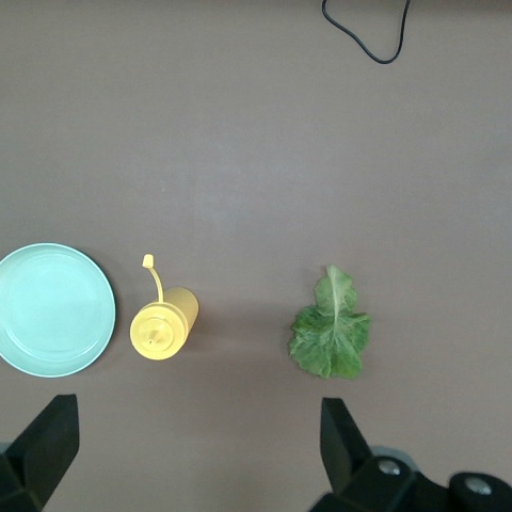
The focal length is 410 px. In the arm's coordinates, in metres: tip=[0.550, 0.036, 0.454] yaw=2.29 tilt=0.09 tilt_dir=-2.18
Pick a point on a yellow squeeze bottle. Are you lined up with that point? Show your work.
Yellow squeeze bottle: at (163, 329)
Going straight down, the gripper lands at: (227, 288)
Error right in the picture ≈ -0.066 m
Error up in the picture ≈ -0.026 m
Picture right, in the arm's axes = (cos(yaw), sin(yaw)) = (cos(2.29), sin(2.29)) = (-0.659, 0.752)
Picture up, in the arm's axes = (-sin(yaw), cos(yaw)) = (-0.752, -0.659)
Move = error right × picture right + error up × picture up = -0.066 × (-0.659, 0.752) + (-0.026) × (-0.752, -0.659) = (0.063, -0.032) m
Goal = tip + move = (0.550, 0.036) + (0.063, -0.032) = (0.613, 0.004) m
Distance to move = √(0.063² + (-0.032)²) = 0.071 m
Lined up (within 0.02 m)? 0.071 ≥ 0.02, so no
